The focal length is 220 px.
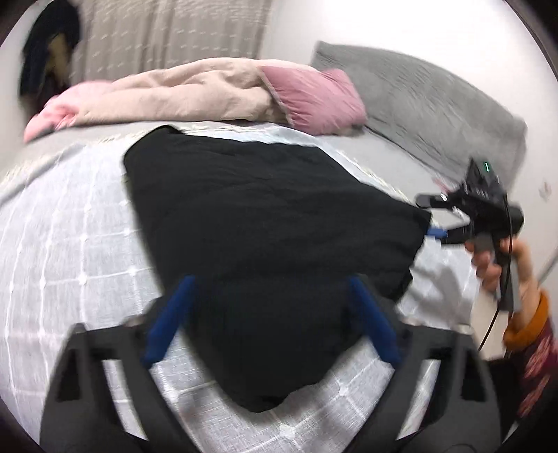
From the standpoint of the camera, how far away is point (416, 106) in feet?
3.099

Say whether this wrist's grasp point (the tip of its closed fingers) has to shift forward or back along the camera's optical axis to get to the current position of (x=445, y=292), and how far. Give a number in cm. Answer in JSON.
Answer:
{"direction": "forward", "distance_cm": 13.3}

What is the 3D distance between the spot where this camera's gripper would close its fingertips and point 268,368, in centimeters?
5.8

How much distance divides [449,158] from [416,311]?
1.122 meters

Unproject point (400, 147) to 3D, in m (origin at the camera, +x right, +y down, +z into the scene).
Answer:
(0.788, -0.468, 1.105)

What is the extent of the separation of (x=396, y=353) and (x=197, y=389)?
0.159m

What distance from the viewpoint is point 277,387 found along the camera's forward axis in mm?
105

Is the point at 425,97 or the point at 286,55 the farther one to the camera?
the point at 286,55

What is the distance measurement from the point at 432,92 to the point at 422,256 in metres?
1.179

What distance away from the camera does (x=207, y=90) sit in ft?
2.334

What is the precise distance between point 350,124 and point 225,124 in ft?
2.037

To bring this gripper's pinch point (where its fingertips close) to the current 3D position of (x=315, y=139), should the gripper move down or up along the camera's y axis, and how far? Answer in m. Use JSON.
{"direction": "up", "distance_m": 0.339}

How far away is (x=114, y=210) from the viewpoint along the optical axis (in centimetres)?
27.1

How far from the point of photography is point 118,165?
14.67 inches

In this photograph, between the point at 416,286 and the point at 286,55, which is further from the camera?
the point at 286,55

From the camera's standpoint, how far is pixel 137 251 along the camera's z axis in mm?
229

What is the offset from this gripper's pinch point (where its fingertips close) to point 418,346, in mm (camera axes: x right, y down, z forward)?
(54, 11, -74)

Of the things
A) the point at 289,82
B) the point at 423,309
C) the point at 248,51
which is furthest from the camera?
the point at 248,51

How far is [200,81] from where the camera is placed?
722mm

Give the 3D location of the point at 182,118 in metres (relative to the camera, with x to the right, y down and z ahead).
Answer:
(-0.343, -0.393, 0.696)

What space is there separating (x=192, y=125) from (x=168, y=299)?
0.742 meters

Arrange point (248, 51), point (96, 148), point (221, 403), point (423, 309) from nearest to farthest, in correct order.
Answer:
point (221, 403), point (423, 309), point (96, 148), point (248, 51)

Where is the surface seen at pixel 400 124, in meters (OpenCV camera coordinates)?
(0.788, -0.607, 1.057)

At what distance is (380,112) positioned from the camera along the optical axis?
1.146 m

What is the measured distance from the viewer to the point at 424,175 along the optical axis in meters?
0.801

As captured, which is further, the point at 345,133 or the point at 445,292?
the point at 345,133

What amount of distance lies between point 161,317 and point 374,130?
1.495m
